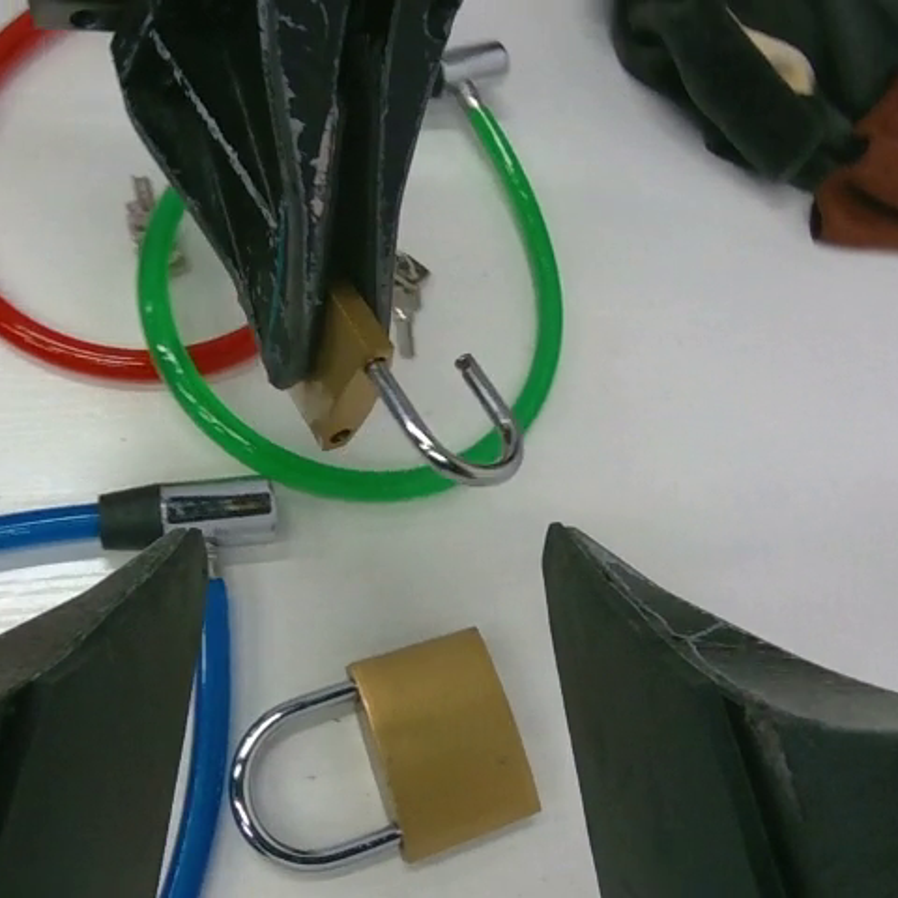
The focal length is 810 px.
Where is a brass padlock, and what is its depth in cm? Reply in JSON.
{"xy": [440, 734], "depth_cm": 27.5}
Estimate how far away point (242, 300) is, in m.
0.191
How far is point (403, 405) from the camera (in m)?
0.171
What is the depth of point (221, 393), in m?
0.324
